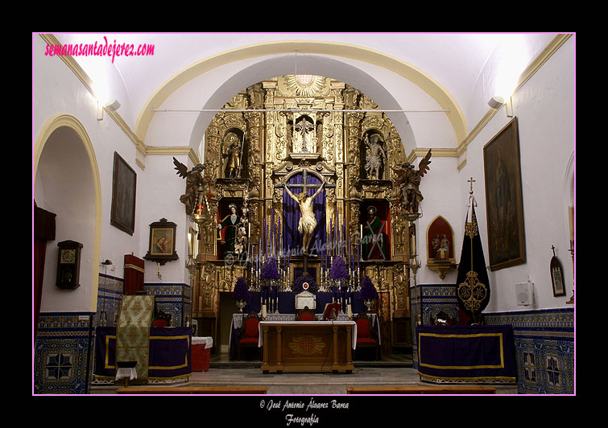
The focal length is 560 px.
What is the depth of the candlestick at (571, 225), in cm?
627.0
